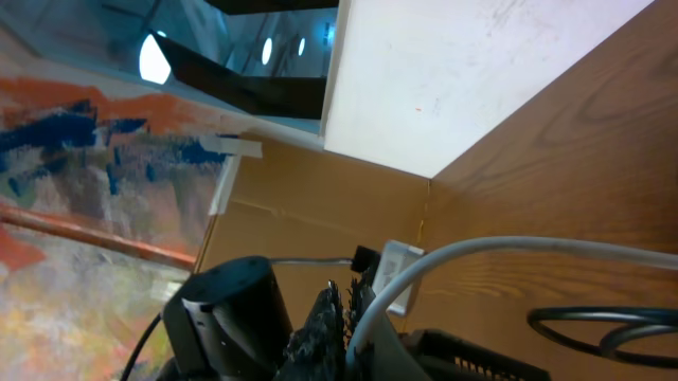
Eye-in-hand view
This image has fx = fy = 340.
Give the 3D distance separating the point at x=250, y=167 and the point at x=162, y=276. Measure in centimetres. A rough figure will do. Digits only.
38
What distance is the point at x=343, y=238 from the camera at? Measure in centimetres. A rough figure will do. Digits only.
99
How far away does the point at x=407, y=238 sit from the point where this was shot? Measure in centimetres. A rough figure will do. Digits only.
101
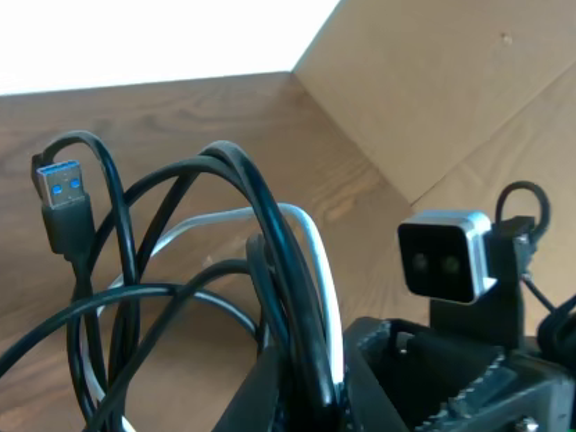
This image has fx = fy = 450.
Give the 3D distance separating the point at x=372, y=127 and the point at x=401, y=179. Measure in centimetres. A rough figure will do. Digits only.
13
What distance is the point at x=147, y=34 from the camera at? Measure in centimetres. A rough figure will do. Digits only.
65
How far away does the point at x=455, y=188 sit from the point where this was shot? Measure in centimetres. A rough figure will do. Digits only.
90
